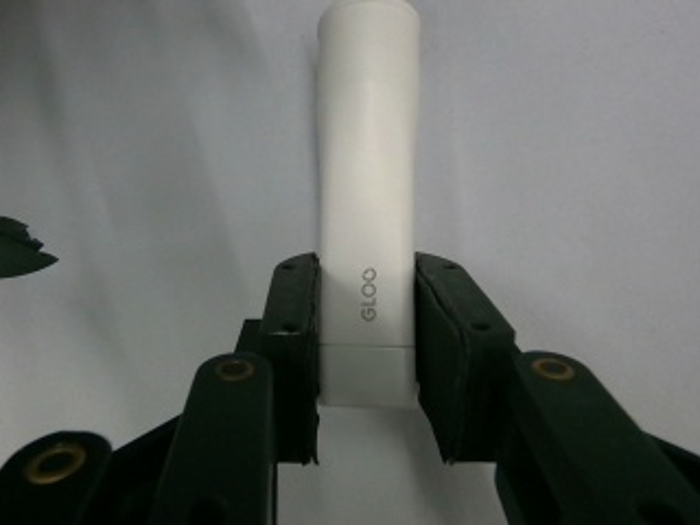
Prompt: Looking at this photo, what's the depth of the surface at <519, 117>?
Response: The depth is 125 mm.

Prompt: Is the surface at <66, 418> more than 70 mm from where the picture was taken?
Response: Yes

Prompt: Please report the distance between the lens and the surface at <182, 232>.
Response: Its depth is about 121 mm.

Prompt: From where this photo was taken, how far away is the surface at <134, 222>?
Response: It's roughly 123 mm from the lens.

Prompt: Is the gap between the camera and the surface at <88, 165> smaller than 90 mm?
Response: No

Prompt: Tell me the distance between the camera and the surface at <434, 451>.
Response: Its depth is about 107 mm.

